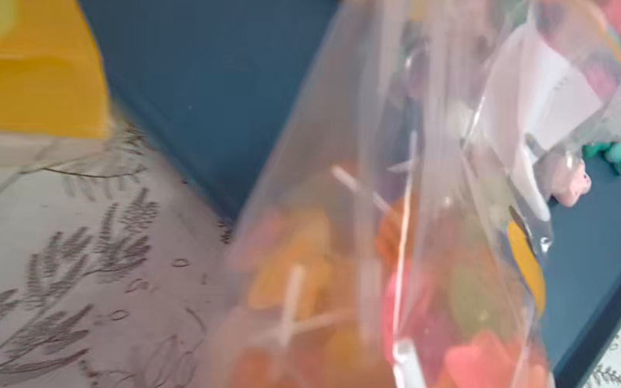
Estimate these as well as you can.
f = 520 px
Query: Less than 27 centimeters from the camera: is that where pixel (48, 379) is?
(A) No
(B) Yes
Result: B
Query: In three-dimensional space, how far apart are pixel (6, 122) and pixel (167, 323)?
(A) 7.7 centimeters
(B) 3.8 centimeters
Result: A
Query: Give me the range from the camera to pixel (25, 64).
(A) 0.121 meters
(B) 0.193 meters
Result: B
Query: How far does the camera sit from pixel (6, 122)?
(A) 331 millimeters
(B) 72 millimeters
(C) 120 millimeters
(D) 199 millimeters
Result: D
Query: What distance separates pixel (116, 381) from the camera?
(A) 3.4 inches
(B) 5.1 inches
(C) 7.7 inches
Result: C
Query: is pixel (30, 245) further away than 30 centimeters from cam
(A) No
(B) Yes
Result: A
